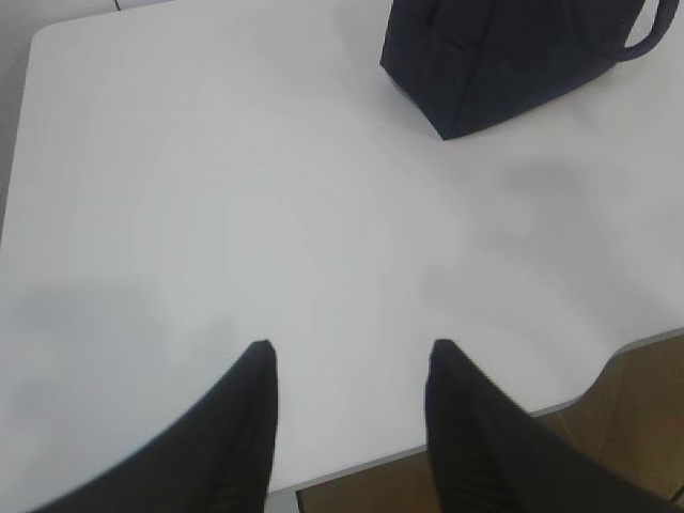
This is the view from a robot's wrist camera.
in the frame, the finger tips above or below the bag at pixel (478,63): below
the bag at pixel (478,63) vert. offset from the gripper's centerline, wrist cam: up: 5.4 cm
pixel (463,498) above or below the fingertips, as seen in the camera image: below
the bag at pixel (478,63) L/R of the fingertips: right
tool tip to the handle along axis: 32.6 cm
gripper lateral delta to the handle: right: 20.4 cm
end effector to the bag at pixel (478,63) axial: 37.3 cm
